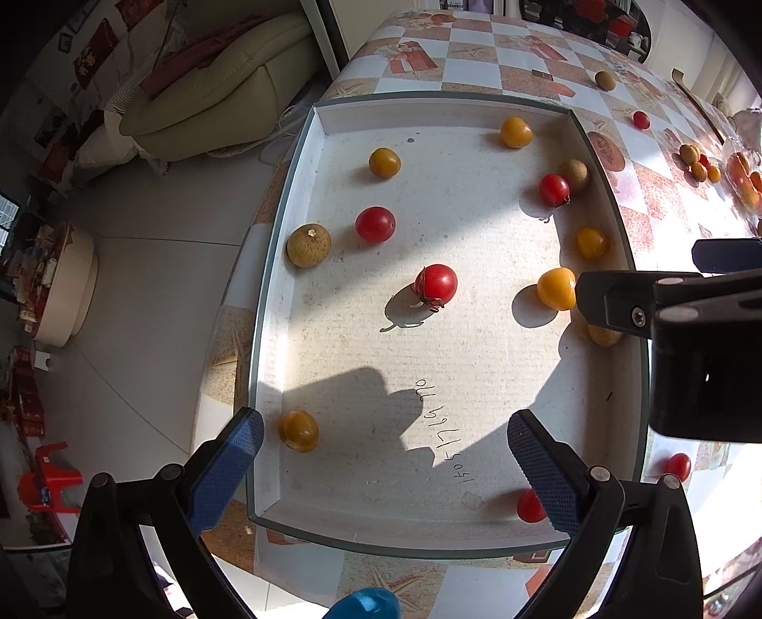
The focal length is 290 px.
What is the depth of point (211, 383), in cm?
18.0
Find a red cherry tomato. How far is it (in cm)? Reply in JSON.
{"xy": [374, 224], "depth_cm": 16.2}
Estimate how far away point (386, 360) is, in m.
0.162
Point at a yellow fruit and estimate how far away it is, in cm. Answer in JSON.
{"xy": [556, 284], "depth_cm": 13.7}
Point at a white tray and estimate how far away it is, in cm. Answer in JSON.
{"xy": [379, 486], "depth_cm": 14.7}
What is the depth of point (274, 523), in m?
0.123
